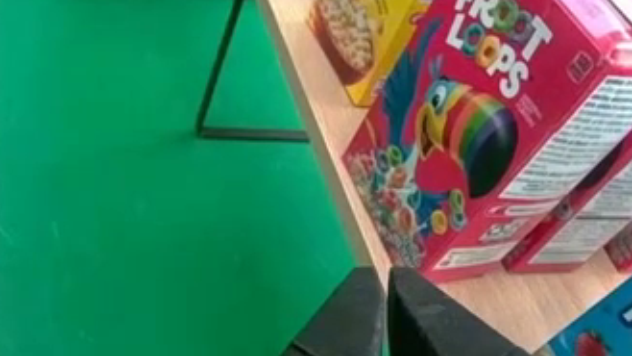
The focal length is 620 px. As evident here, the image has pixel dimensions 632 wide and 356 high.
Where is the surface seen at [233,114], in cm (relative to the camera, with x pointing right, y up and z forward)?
(-6.5, 5.0, 50.1)

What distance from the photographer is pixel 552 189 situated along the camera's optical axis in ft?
0.70

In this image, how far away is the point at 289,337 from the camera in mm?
386

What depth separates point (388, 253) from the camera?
0.26 metres

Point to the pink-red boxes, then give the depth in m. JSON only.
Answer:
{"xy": [533, 102], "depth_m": 0.192}

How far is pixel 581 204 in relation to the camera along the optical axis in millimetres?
241

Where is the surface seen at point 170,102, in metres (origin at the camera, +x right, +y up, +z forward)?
(-0.110, 0.057, 0.483)

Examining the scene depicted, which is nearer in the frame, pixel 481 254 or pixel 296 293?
pixel 481 254

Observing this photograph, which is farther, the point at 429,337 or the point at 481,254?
the point at 481,254

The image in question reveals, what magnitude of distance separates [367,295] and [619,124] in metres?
0.14

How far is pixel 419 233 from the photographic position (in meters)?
0.24

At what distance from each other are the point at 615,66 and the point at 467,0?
2.43 inches

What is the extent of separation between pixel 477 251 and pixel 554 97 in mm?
76

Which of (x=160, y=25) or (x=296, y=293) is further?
(x=160, y=25)

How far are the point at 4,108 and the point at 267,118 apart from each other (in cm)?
19.0

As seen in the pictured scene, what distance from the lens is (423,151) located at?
0.24 metres

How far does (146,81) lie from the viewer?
490mm

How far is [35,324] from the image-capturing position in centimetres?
33.5
